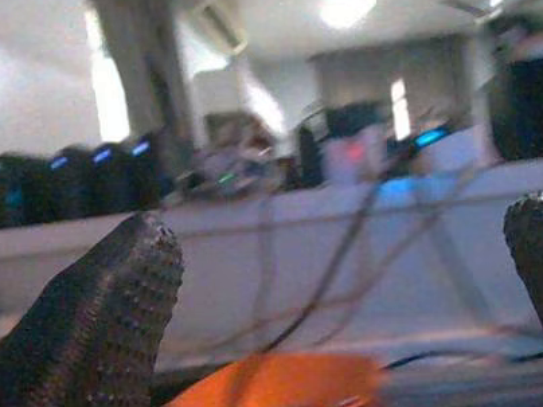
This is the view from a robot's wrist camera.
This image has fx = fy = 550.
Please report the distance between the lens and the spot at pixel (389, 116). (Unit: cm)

68.2cm

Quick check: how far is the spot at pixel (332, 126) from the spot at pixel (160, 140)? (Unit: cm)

22.7cm

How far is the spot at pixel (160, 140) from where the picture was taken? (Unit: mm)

723mm

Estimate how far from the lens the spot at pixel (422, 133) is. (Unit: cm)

63.3cm

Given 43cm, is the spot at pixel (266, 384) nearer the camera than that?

no

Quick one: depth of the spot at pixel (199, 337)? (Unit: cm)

66.0cm

